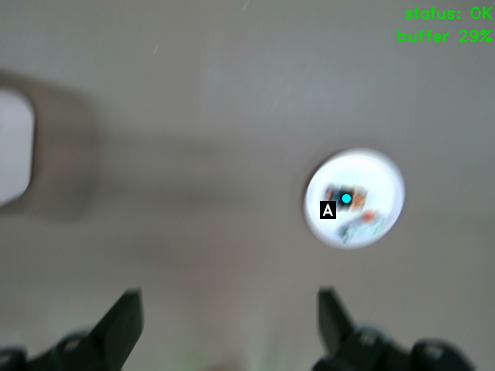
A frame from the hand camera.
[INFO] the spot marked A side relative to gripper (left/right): right
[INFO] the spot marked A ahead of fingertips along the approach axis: 38.1 cm
